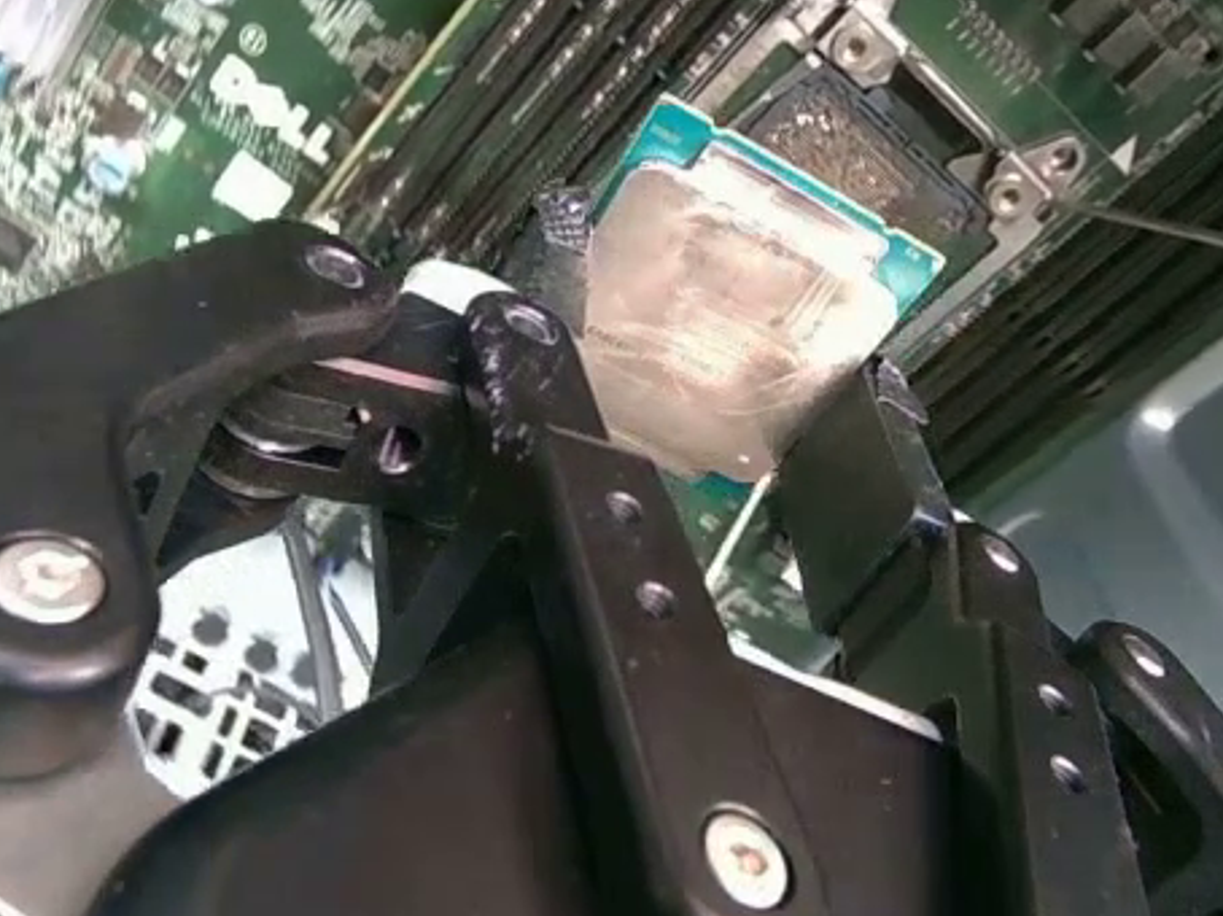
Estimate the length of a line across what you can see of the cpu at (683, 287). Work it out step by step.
Actual span ≈ 4.0 cm
Edges: (587, 229), (834, 378)
Span in pixels = √((834 − 587)² + (378 − 229)²) = 288 px
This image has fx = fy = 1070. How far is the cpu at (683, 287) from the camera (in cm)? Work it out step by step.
Depth = focal length × actual span / span in pixels = 1070 × 4.0 / 288 = 14.9 cm
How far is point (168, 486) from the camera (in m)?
0.09
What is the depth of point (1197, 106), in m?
0.21
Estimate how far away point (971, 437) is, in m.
0.26
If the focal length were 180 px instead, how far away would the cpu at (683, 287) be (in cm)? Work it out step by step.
Depth = focal length × actual span / span in pixels = 180 × 4.0 / 288 = 2.5 cm
